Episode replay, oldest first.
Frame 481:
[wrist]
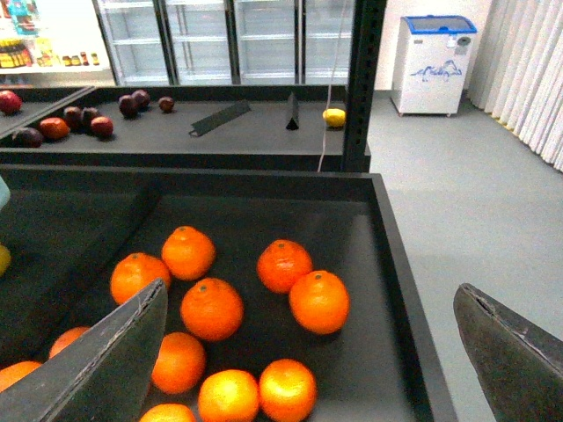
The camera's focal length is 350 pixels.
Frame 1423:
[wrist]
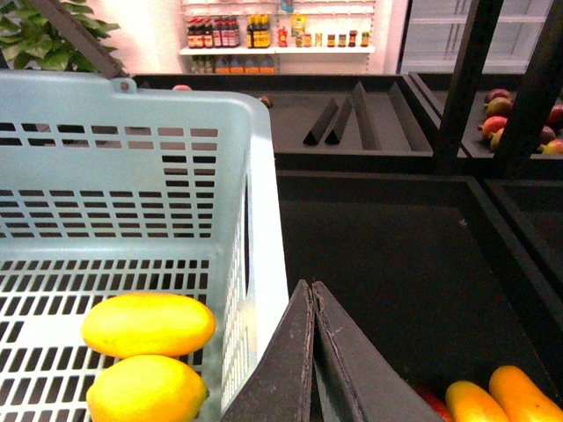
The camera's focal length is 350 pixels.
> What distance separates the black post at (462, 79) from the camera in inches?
26.9 inches
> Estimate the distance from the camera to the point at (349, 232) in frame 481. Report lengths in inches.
30.9 inches
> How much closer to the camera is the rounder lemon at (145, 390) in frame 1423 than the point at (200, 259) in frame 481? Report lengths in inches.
14.6 inches
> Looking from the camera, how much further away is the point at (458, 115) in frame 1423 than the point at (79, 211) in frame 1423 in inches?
14.2 inches
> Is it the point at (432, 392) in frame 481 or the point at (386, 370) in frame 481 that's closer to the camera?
the point at (432, 392) in frame 481
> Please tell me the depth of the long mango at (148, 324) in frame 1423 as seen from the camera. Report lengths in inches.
11.8 inches
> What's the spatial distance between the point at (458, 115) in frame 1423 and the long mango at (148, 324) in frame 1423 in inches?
28.1 inches
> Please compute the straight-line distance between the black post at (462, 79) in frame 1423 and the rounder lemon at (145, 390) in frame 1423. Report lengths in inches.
29.1 inches
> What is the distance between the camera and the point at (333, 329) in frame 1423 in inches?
3.0 inches
